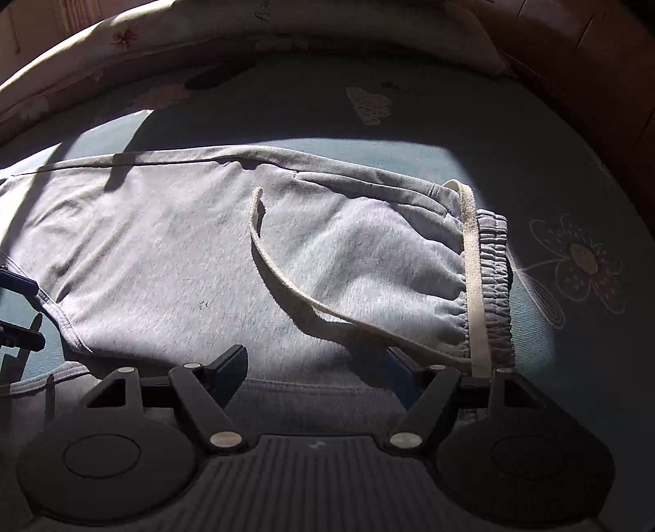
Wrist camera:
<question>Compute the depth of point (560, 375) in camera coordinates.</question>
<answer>About 0.192 m</answer>
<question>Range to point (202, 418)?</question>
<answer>About 0.065 m</answer>
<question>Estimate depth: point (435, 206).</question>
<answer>About 0.262 m</answer>
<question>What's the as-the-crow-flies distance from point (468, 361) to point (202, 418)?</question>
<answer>About 0.173 m</answer>
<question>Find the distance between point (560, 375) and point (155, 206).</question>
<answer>About 0.414 m</answer>
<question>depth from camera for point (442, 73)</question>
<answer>About 0.527 m</answer>
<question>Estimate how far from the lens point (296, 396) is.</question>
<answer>About 0.179 m</answer>
